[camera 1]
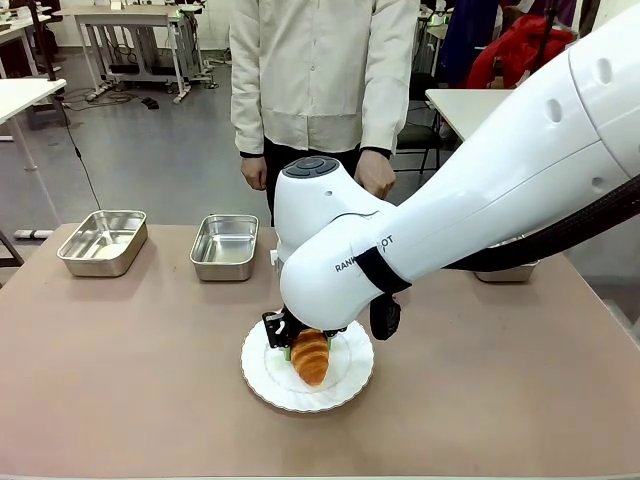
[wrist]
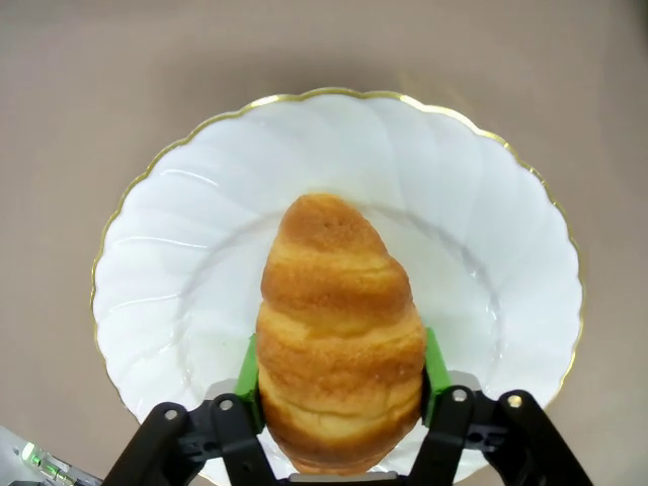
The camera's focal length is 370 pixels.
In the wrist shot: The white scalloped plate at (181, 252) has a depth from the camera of 13 cm.
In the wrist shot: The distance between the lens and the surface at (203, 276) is 14 cm.
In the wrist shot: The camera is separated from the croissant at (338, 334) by 10 cm.
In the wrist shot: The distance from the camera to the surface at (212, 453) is 9 cm.
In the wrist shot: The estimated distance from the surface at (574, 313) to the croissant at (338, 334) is 11 cm.
